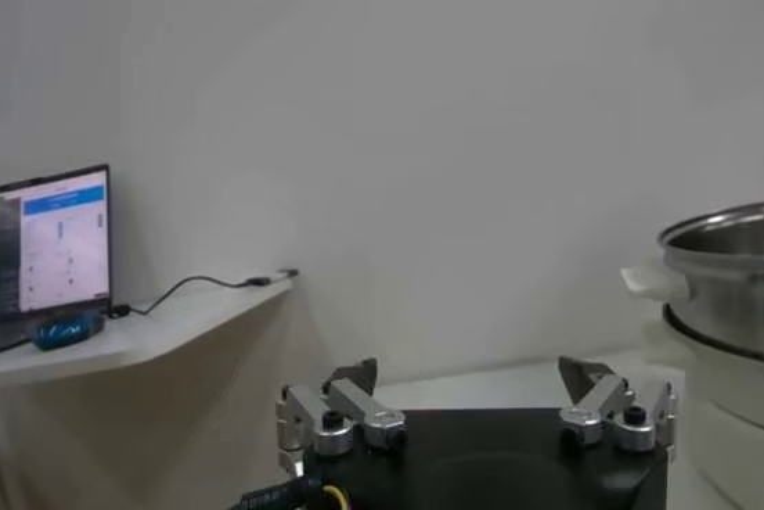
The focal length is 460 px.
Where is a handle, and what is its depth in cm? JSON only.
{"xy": [652, 280], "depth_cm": 38.2}
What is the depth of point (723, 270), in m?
0.32
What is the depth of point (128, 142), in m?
0.75
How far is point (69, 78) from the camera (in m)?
0.74
